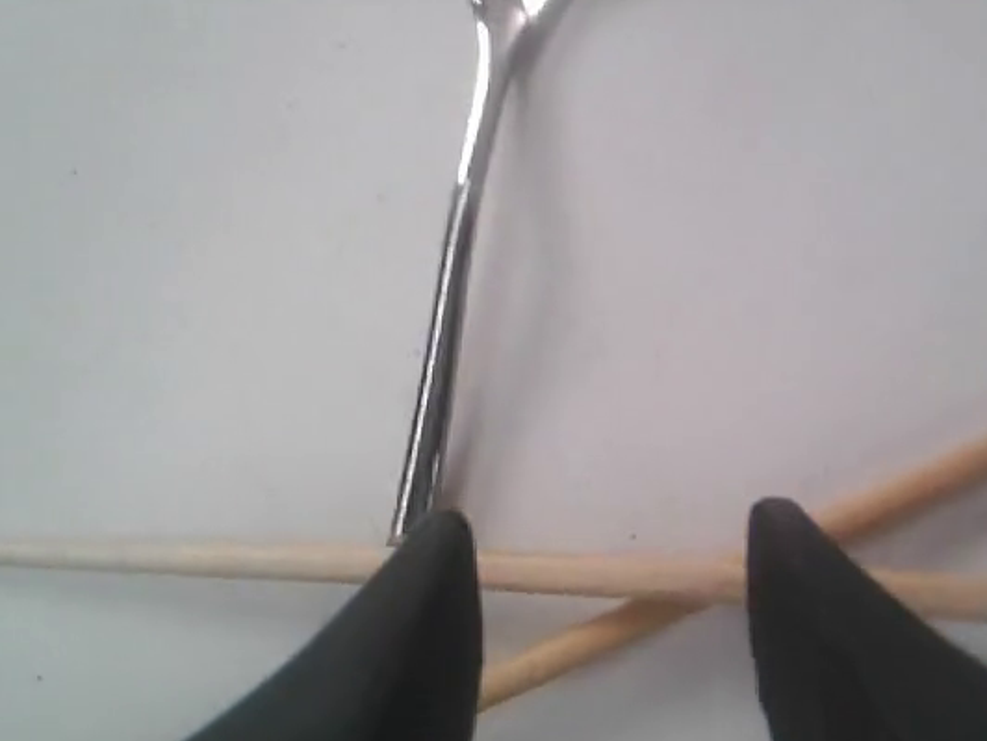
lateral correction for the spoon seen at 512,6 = left
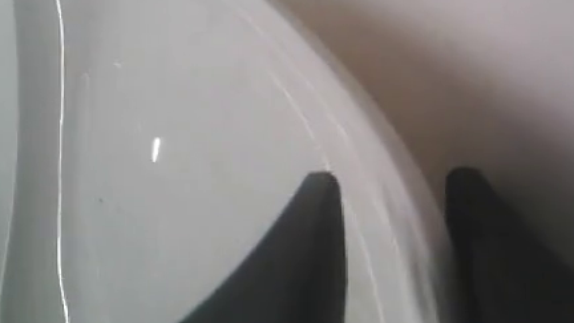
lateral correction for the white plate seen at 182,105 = left
